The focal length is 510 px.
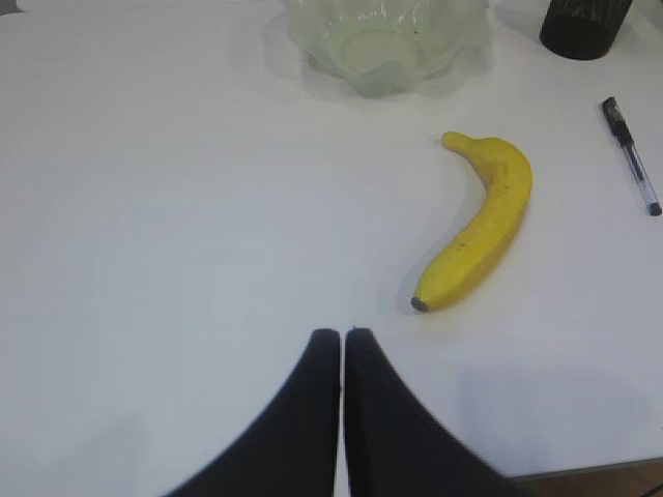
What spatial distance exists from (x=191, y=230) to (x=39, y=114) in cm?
22.4

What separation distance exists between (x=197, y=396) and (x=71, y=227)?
188 mm

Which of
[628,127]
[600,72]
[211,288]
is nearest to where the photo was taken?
[211,288]

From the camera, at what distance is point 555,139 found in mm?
494

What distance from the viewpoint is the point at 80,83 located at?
0.538m

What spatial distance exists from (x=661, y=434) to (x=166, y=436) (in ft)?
1.033

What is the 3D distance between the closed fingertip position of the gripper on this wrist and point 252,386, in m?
0.242

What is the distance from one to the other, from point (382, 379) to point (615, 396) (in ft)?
1.042

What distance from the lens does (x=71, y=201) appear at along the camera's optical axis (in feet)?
1.444

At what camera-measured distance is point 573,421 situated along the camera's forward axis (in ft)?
1.090

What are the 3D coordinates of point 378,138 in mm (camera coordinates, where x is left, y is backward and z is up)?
(-45, -492, 90)

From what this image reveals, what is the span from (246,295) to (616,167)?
1.159 feet

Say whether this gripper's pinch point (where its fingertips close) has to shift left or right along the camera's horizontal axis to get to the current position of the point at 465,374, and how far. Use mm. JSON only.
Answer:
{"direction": "right", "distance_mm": 89}

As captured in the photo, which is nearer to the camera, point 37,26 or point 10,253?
point 10,253

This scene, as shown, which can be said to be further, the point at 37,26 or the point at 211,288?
the point at 37,26

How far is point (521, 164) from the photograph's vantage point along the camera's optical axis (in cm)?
41.8

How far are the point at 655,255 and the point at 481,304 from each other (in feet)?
0.504

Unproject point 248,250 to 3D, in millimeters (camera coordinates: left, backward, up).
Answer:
(67, -411, -15)

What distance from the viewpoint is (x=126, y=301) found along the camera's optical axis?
0.382m

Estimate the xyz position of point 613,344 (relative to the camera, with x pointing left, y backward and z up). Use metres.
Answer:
(-0.199, -0.364, -0.080)

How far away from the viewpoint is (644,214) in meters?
0.436

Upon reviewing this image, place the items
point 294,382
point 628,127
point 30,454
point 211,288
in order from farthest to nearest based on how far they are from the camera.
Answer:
1. point 628,127
2. point 211,288
3. point 30,454
4. point 294,382

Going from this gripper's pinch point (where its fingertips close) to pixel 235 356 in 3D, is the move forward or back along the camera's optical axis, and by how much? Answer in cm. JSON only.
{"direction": "forward", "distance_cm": 23.6}

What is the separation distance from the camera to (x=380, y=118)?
0.509 meters

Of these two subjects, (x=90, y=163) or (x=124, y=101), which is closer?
(x=90, y=163)

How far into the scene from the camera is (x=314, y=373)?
9.5cm

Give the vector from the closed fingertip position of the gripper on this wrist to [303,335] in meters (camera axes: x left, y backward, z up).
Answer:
(0.023, -0.246, -0.043)
